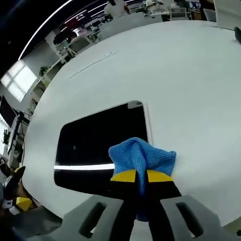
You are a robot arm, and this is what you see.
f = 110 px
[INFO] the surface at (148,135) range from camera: 147 millimetres
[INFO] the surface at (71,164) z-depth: 187 millimetres
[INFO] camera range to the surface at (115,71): 301 millimetres
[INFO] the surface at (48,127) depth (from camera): 328 millimetres
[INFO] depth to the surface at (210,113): 124 millimetres
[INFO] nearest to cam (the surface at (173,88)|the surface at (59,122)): the surface at (173,88)
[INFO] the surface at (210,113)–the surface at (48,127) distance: 456 millimetres
